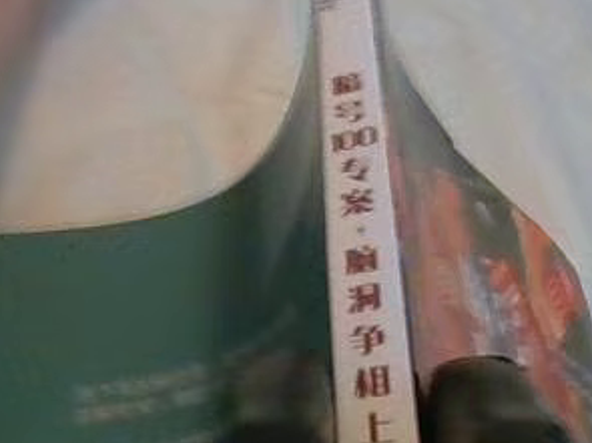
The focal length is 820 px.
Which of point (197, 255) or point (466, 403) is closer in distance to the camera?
point (466, 403)

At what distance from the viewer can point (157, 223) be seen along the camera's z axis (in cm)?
21.7

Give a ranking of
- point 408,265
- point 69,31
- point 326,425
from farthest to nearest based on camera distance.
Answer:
1. point 69,31
2. point 408,265
3. point 326,425

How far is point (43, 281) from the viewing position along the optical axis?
20.0cm

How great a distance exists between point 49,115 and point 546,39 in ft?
0.661

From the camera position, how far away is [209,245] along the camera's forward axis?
214mm

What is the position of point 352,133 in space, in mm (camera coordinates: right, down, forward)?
(8, -13, 122)

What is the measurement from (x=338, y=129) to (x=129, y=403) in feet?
0.322

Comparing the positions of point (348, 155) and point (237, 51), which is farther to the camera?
point (237, 51)

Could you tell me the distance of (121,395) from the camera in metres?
0.190

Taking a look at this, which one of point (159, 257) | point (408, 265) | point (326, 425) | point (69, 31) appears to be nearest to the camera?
point (326, 425)

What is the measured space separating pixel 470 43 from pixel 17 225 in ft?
0.618

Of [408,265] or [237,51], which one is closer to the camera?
[408,265]

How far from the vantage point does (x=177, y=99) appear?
0.252m

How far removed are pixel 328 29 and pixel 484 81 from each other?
0.175m

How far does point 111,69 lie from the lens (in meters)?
0.253

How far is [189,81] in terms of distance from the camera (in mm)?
259

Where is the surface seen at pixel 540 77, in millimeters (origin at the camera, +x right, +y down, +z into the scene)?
(94, -55, 314)

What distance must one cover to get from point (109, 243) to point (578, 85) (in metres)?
0.199

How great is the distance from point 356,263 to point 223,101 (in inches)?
6.44

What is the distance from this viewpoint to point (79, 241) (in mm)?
208

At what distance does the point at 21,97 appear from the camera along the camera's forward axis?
236 millimetres

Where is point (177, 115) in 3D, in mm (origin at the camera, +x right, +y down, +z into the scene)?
(-35, -31, 248)
